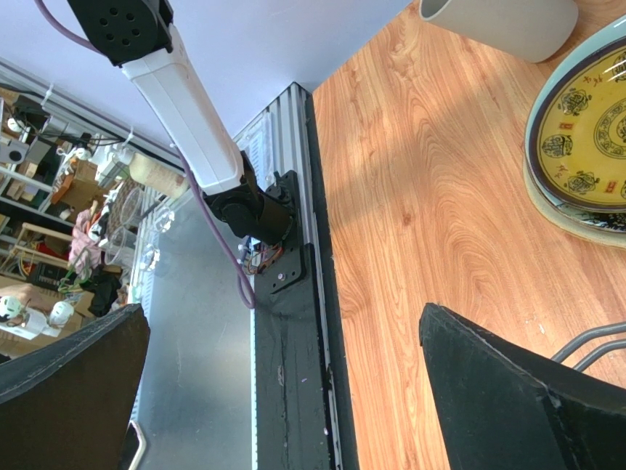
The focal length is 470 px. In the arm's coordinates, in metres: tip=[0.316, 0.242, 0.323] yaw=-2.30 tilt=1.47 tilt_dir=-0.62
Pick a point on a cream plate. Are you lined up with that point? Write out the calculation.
Cream plate: pixel (610, 238)
Where the gripper would land if lowered straight down: (587, 439)
Offset right in the picture ~ 0.063 m
Offset up in the picture ~ 0.129 m
Picture right, in the arm's axes = (cos(yaw), sin(yaw)) = (cos(-2.30), sin(-2.30)) = (-0.666, -0.746)
Picture up, in the arm's axes = (-sin(yaw), cos(yaw)) = (0.746, -0.666)
Move = offset right * picture right + offset up * picture up = 0.063 * (-0.666, -0.746) + 0.129 * (0.746, -0.666) = (0.054, -0.133) m
New position = tip + move = (0.316, 0.242) + (0.054, -0.133) = (0.370, 0.109) m
Distance to move = sqrt(0.054**2 + (-0.133)**2) = 0.144 m
Lined up (within 0.02 m)? 0.144 >= 0.02, so no
